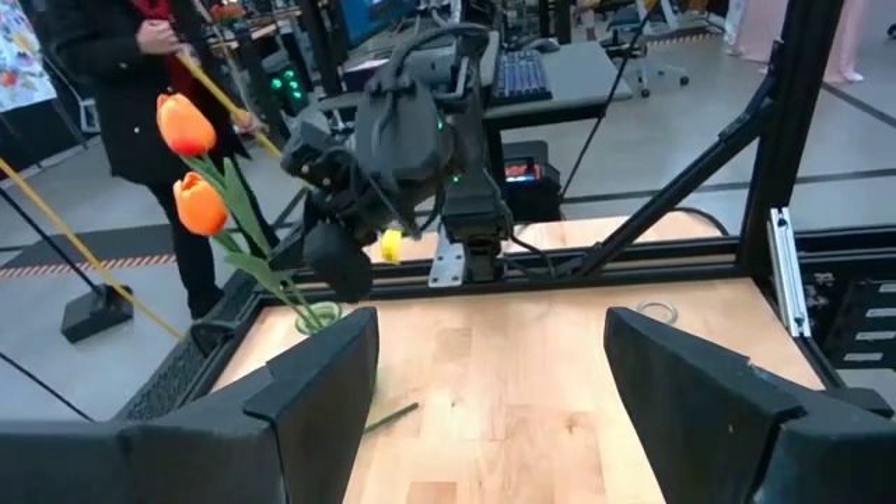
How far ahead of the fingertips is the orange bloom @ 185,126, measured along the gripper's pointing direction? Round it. Roughly 0.25 meters.
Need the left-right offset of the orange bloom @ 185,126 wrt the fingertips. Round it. Left by 0.21 meters.
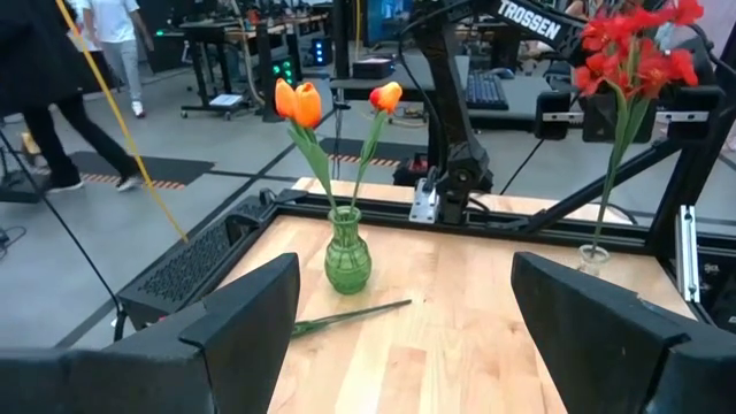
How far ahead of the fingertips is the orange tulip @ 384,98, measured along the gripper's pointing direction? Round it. Roughly 0.38 meters.
